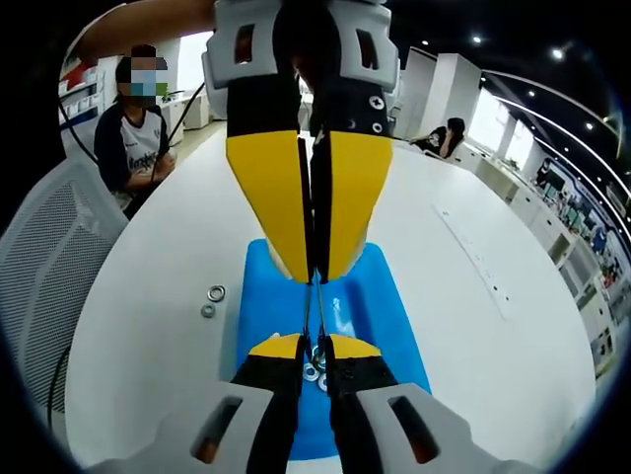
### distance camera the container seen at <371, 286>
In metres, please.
0.189

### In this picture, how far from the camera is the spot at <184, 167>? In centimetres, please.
37.8

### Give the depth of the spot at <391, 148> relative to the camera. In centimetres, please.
5.8

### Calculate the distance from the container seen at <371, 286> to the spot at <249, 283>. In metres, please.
0.109

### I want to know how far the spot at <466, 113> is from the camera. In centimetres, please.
282.1

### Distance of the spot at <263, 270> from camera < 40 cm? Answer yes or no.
Yes

